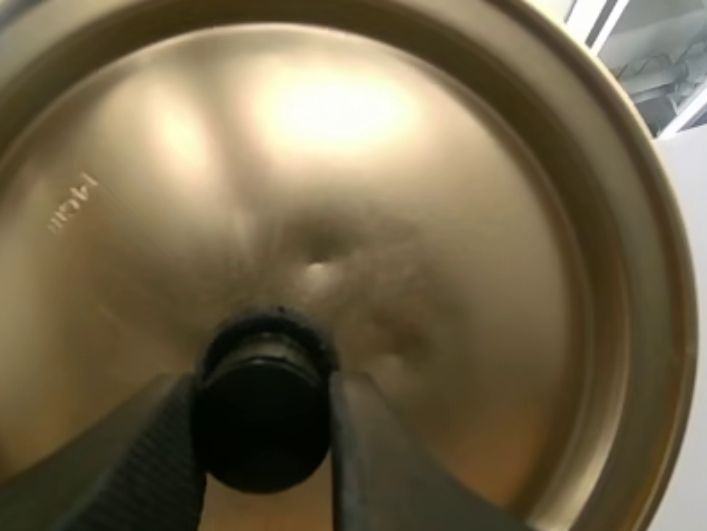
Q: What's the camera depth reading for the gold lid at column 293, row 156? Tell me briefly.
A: Estimated at 15.5 centimeters.
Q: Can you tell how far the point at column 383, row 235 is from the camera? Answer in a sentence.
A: The camera is 15.8 centimeters from the point at column 383, row 235.
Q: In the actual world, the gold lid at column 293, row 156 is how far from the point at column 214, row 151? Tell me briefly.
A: Roughly 1.8 centimeters in a straight line.
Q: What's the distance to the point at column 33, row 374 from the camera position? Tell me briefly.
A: 15.9 centimeters, roughly.
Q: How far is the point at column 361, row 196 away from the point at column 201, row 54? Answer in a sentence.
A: My estimate is 4.8 centimeters.
